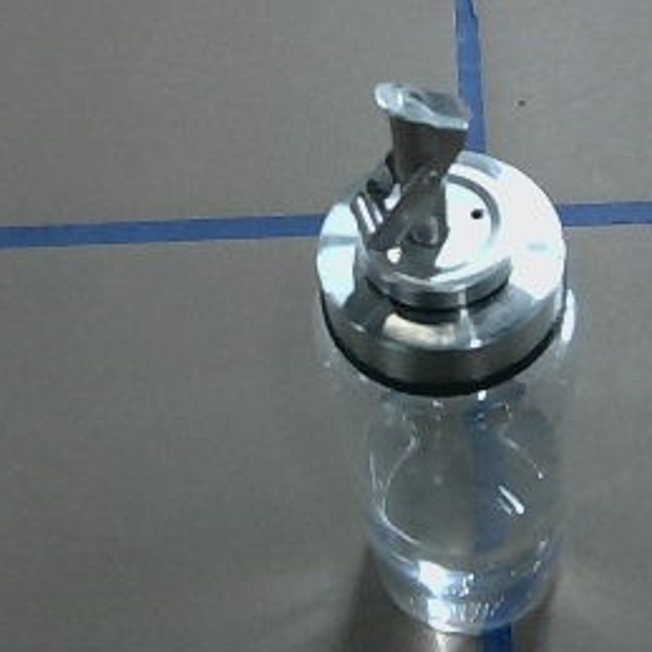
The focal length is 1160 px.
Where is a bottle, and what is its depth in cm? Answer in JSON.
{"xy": [444, 315], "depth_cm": 22.8}
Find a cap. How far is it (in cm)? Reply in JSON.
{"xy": [444, 245], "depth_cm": 22.7}
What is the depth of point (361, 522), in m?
0.376
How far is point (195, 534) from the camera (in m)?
0.376
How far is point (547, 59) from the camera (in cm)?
49.1
